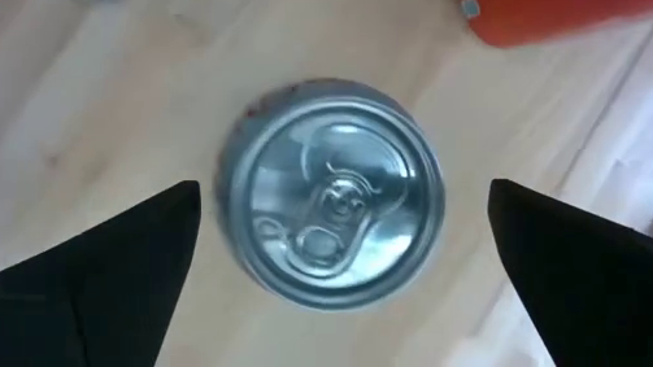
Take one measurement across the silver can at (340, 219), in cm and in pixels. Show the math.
True size ≈ 11.5 cm
Edges: (276, 90), (380, 298)
Size in the image = √((380 − 276)² + (298 − 90)²) = 233 px
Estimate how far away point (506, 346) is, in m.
0.41
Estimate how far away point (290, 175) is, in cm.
18.6
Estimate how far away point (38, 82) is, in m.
0.34
